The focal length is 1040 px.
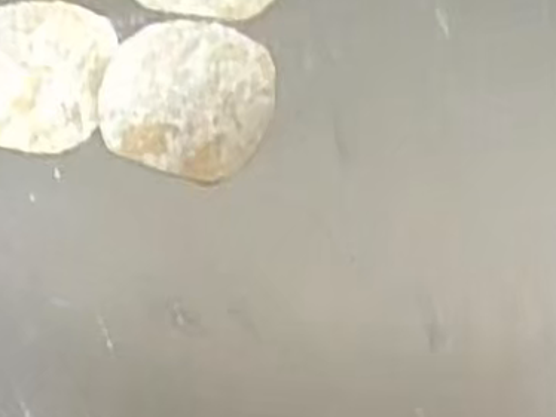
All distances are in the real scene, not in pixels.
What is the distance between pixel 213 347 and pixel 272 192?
0.250ft

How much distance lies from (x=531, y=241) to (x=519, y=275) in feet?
0.06

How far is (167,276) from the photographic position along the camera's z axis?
1.471 ft

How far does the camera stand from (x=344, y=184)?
1.525 feet

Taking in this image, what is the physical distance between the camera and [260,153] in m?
0.47

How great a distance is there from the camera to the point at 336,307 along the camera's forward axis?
1.457ft

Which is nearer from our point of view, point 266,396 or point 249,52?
point 266,396

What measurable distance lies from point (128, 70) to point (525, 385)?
0.750ft

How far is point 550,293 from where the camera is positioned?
1.458 feet

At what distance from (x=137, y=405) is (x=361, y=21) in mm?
209

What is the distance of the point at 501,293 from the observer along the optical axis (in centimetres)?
44.5

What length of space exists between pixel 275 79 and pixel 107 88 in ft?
0.26

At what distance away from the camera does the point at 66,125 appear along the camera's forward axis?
1.580ft

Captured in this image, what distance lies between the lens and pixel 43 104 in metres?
0.49

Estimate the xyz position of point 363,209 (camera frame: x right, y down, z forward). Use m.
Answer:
(0.038, 0.001, 0.460)

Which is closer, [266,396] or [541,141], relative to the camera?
[266,396]

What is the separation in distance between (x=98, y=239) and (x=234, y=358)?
82mm

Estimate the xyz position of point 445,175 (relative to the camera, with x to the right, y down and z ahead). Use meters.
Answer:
(0.074, -0.015, 0.465)

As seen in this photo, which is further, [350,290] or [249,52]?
[249,52]

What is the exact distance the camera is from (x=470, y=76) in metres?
0.48

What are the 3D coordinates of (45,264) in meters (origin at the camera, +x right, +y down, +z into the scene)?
(-0.102, 0.025, 0.456)
